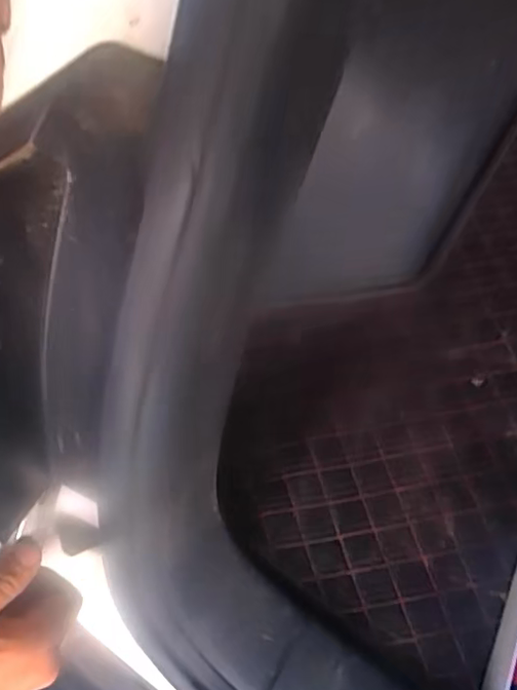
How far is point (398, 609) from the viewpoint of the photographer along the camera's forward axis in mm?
537

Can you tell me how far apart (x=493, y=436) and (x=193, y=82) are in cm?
53.0

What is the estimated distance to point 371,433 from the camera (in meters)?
0.64

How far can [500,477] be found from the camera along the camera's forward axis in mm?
630

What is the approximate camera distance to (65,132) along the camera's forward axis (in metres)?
0.25

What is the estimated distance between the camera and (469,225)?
32.23 inches

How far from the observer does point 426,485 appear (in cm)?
61.4

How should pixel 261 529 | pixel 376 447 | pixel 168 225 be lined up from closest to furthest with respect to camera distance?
pixel 168 225, pixel 261 529, pixel 376 447

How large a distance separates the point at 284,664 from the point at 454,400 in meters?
0.34

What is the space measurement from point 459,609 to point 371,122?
0.45 meters

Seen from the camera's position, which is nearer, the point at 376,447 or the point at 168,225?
the point at 168,225

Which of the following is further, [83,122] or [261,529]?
[261,529]

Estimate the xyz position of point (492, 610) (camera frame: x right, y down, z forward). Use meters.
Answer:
(0.215, 0.246, 0.550)

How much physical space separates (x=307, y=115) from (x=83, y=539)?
26.9 cm

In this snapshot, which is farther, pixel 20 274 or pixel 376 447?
pixel 376 447

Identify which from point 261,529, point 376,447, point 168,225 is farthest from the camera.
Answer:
point 376,447

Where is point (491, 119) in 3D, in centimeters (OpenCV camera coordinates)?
(22.3, -20.4, 74.8)

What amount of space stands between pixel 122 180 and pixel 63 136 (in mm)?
32

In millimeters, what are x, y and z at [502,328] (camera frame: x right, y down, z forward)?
(256, -2, 740)

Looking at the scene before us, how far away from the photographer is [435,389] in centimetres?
68.0

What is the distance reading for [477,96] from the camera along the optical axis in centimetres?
71.3

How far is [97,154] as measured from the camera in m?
0.25
